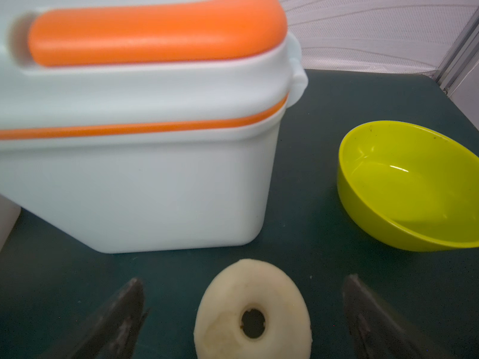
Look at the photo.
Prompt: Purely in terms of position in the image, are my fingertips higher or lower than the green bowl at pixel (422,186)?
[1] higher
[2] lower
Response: [2]

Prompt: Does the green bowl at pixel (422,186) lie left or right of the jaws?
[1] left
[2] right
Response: [2]

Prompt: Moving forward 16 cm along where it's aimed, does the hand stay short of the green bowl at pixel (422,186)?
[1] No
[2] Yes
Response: [1]

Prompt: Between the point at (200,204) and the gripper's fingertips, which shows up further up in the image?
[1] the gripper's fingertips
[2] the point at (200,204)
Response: [2]

